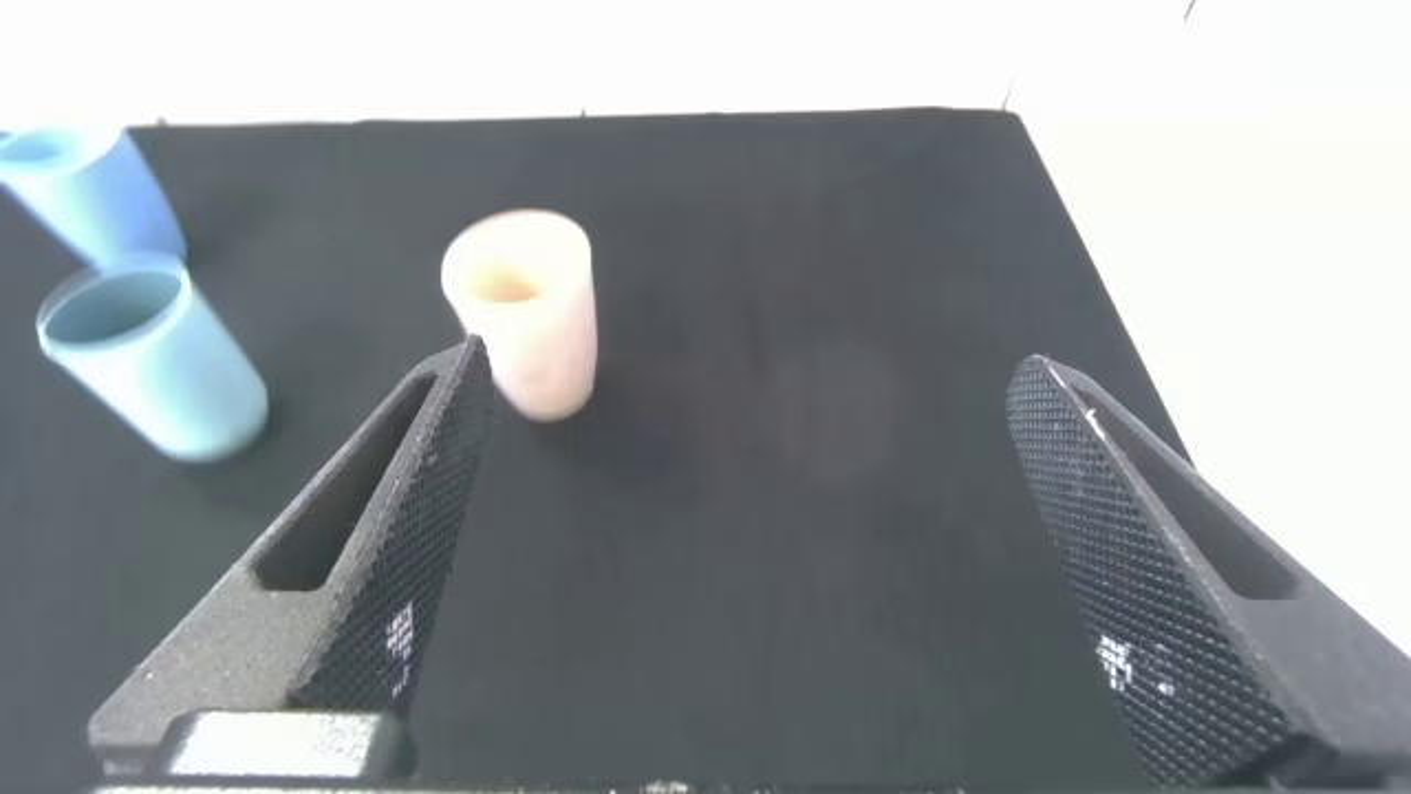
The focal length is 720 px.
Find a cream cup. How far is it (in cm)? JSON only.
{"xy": [525, 309], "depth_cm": 36.5}
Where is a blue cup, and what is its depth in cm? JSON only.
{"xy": [93, 188], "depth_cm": 47.7}
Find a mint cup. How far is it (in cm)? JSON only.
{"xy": [151, 351], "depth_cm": 36.5}
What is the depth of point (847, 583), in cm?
36.5
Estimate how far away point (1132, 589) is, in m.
0.096
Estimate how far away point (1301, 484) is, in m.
0.399
